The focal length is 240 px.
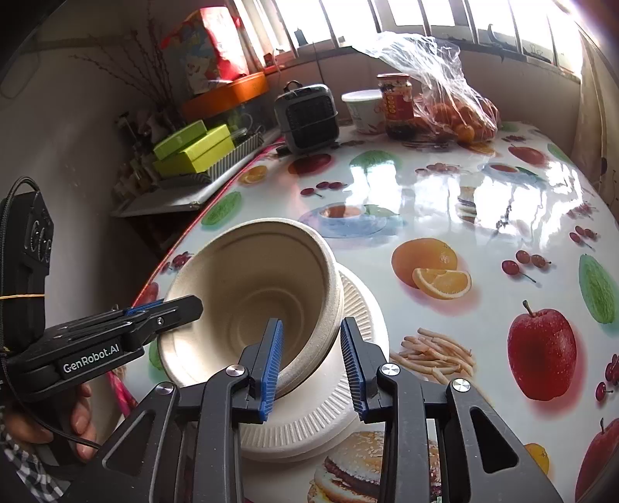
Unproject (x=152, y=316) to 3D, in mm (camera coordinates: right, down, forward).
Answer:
(-94, 32, 119)

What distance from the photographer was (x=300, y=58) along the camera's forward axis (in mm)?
548

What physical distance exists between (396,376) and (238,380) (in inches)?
2.13

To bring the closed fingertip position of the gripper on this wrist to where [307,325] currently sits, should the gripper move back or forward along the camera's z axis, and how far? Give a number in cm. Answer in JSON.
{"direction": "forward", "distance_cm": 2.8}

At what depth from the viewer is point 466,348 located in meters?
0.14

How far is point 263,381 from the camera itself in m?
0.07

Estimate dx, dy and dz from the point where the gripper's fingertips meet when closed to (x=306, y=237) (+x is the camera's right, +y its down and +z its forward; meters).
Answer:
(-0.003, -0.053, 0.022)

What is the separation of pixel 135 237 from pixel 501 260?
1.27 m

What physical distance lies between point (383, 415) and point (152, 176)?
37.01 inches

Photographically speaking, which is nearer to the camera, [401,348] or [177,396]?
[177,396]

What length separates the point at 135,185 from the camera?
76.4 centimetres

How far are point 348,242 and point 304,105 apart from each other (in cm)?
30.1

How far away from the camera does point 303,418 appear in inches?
5.02

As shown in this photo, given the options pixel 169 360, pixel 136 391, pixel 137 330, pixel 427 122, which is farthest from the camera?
pixel 427 122

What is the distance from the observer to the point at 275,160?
47.0cm

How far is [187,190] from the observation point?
563 mm

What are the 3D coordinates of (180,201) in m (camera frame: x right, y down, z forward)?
(-0.321, -0.154, 0.522)

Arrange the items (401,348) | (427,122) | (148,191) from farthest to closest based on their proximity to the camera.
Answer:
(148,191) → (427,122) → (401,348)

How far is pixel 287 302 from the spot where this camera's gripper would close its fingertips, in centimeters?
4.9

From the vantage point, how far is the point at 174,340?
13.9 cm

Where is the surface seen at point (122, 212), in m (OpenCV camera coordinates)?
(-0.782, -0.214, 0.760)

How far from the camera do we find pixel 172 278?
12.05 inches

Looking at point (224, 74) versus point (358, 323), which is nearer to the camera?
point (358, 323)

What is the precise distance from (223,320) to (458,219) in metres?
0.26

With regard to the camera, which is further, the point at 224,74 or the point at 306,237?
the point at 224,74

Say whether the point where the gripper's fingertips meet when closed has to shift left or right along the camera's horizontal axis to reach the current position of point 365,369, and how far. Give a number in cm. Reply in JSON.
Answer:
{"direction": "right", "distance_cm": 2.0}
